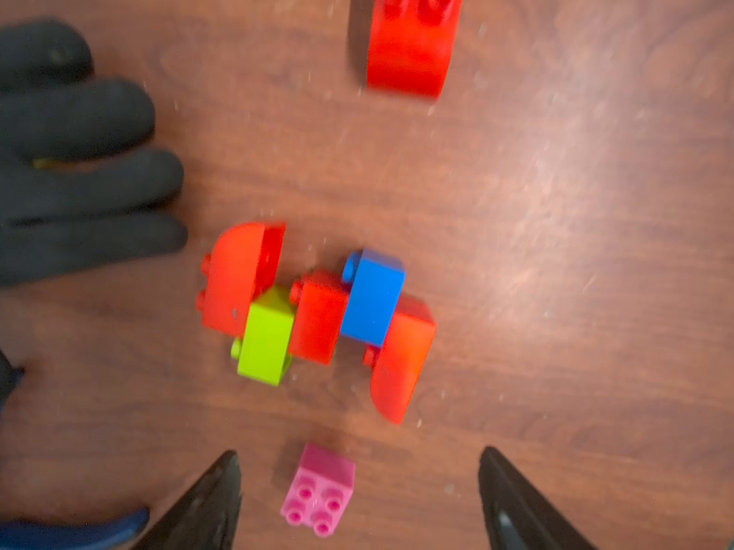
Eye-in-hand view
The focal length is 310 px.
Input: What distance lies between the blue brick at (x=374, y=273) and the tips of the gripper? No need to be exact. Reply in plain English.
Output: Straight-line range from the fingertips to the blue brick at (x=374, y=273): 6 cm.
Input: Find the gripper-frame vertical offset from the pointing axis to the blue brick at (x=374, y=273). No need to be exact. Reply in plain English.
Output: For the arm to point straight at the blue brick at (x=374, y=273), its up/down shift in gripper coordinates is 3 cm up.
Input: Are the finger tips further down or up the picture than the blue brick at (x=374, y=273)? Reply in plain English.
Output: The finger tips are further down in the picture.
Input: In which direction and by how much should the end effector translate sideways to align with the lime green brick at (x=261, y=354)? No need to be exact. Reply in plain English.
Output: For the fingers to line up with the lime green brick at (x=261, y=354), the hand should shift 5 cm left.
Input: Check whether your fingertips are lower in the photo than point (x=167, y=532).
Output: No.
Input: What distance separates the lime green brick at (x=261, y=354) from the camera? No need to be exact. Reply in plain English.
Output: In camera coordinates, the lime green brick at (x=261, y=354) has a depth of 14 cm.
